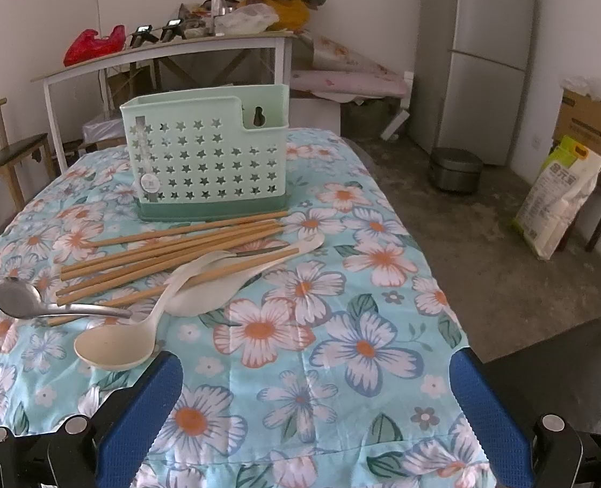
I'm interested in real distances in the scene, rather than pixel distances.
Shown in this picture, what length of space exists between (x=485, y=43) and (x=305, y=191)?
189.4 centimetres

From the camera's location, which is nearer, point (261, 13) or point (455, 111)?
point (261, 13)

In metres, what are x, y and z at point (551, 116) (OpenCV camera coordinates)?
(1.498, -0.805, 1.459)

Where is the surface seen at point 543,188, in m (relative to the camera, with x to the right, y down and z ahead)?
(1.024, -0.255, 1.110)

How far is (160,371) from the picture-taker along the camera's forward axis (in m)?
0.089

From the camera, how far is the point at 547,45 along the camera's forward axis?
1327 millimetres

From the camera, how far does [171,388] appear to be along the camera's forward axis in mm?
93

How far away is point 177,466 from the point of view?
14.4 centimetres

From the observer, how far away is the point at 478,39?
1.464 meters

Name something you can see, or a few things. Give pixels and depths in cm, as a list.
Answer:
- worktop [363, 394]: 18.7 cm
- mint-green caddy [208, 155]: 32.6 cm

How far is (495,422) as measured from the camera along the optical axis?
65 mm

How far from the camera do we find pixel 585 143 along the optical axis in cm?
98.2

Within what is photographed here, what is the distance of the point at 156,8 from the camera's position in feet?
5.851

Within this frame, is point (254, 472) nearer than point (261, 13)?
Yes

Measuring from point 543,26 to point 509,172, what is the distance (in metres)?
1.091

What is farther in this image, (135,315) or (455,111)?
(455,111)

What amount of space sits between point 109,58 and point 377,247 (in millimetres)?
1338

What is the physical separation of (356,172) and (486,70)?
5.836ft
